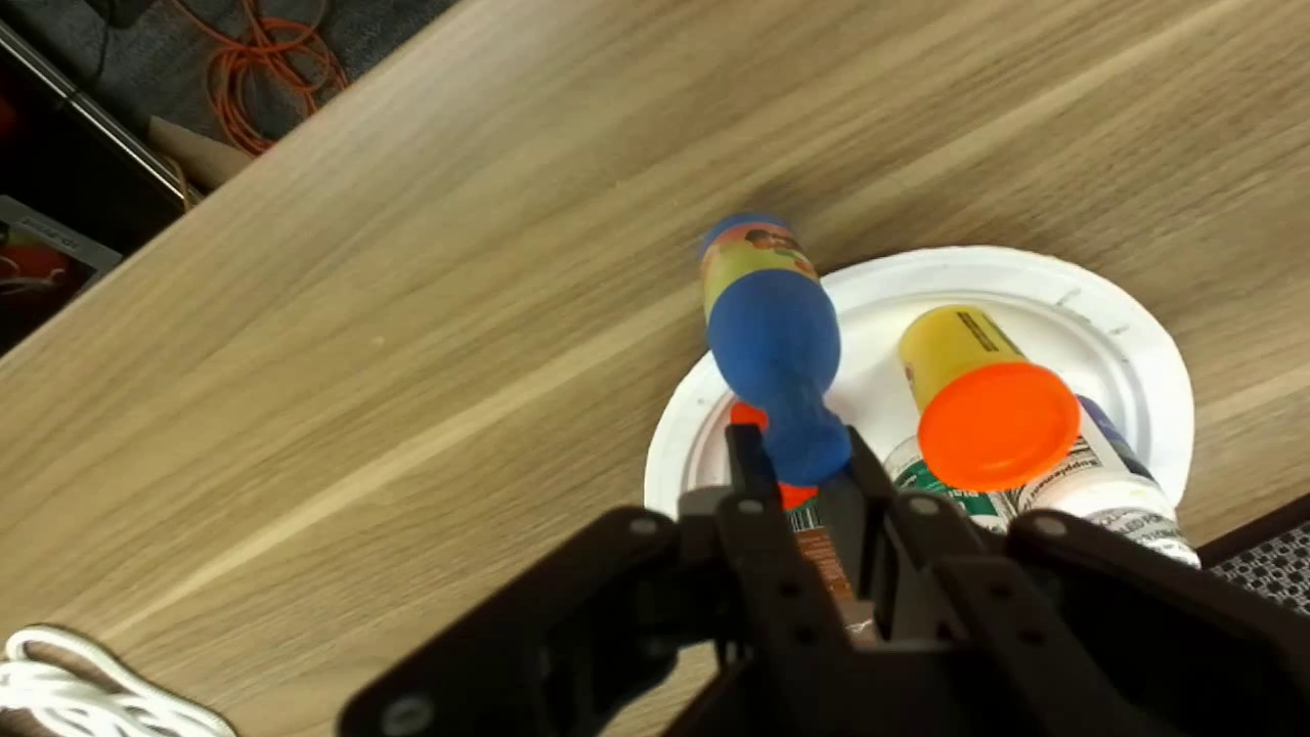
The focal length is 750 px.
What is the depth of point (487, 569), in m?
0.364
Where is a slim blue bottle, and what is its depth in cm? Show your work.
Position in the image: (774, 332)
Endpoints: (724, 377), (836, 318)
Span in pixels = √((836 - 724)² + (377 - 318)²) = 127 px
Physical span ≈ 3.1 cm
Depth = focal length × physical span / span in pixels = 750 × 3.1 / 127 = 18.3 cm
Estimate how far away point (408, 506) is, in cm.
34.2
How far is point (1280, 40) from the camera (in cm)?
23.6
